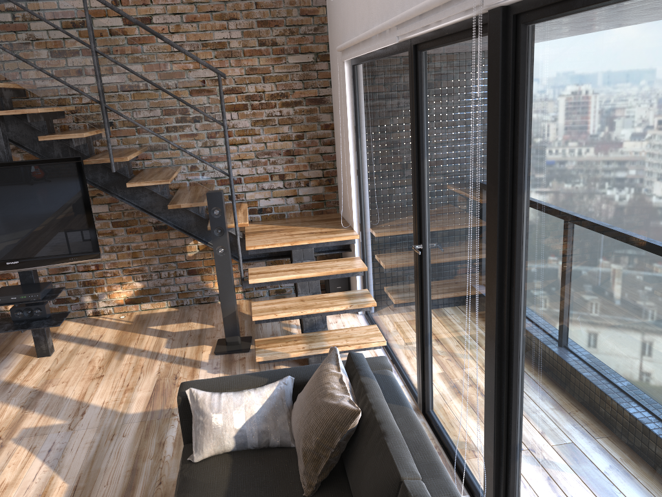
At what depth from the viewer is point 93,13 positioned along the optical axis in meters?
4.59

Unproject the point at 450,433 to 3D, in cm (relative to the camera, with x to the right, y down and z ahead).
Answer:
(62, 90, 294)

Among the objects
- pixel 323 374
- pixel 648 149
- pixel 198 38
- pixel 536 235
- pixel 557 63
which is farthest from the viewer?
pixel 198 38

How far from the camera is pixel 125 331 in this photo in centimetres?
485

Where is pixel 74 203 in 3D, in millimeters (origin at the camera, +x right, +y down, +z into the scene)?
(-1805, -379, 4037)

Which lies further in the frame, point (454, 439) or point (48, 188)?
point (48, 188)

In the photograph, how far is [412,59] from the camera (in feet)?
9.20

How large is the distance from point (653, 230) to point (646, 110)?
265 millimetres

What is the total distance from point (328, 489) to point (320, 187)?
3.40 m

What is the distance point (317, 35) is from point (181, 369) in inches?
116

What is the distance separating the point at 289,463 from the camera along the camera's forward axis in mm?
2365

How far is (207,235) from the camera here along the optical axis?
4.73 metres

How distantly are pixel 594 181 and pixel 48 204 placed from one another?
12.0ft

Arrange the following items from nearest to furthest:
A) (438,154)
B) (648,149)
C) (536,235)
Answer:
(648,149) → (536,235) → (438,154)

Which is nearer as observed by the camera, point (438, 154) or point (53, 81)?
point (438, 154)

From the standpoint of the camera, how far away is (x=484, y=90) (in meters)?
2.10

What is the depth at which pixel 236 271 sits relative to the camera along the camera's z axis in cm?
533

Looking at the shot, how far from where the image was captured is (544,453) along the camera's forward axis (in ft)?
6.34

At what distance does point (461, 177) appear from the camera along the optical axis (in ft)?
7.93

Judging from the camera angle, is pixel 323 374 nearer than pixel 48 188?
Yes

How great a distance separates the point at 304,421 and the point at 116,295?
3488 millimetres

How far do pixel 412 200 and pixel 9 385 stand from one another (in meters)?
3.11

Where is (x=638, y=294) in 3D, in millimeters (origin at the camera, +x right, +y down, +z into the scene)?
(734, 89, 1368)
